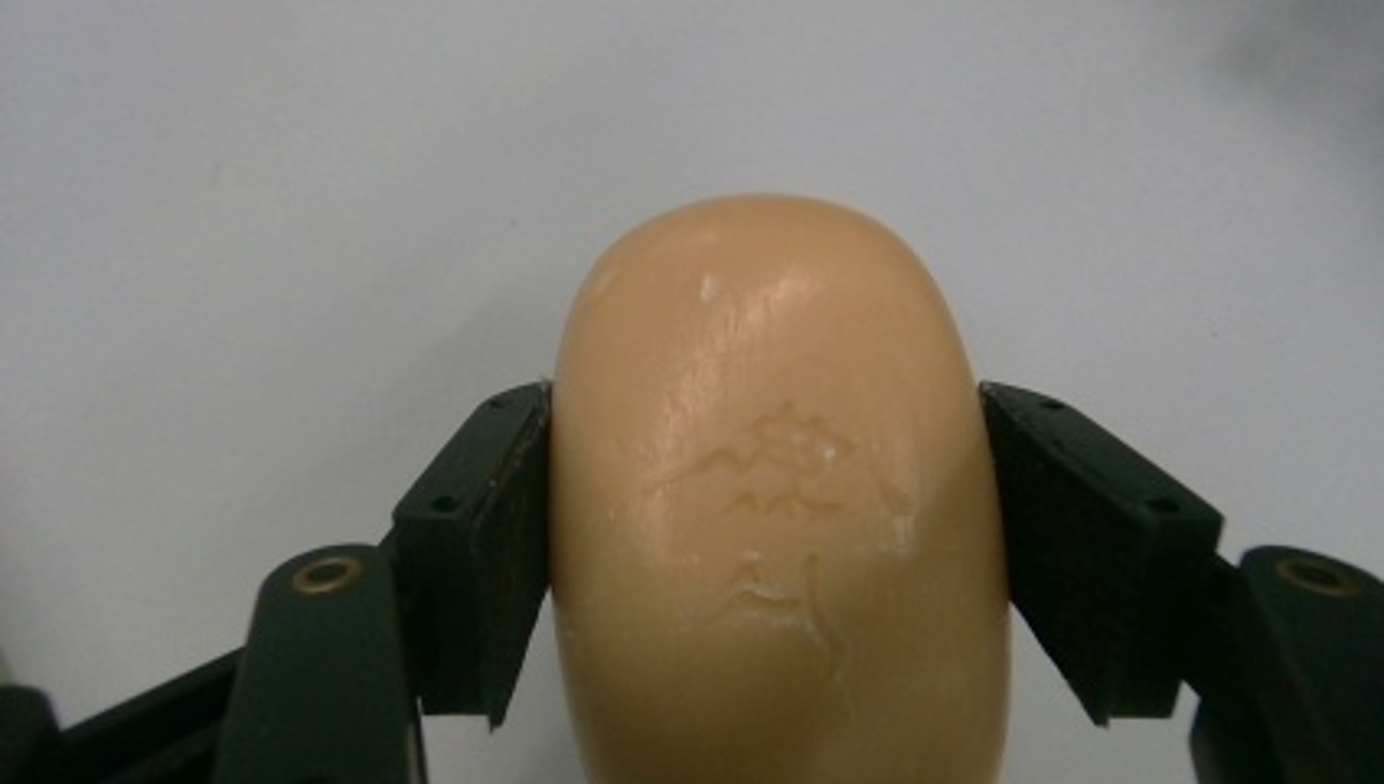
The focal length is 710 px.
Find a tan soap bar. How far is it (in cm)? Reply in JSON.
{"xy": [781, 592], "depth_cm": 7.3}
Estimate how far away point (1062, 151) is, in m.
0.185
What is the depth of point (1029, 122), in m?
0.188
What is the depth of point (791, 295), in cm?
8.2
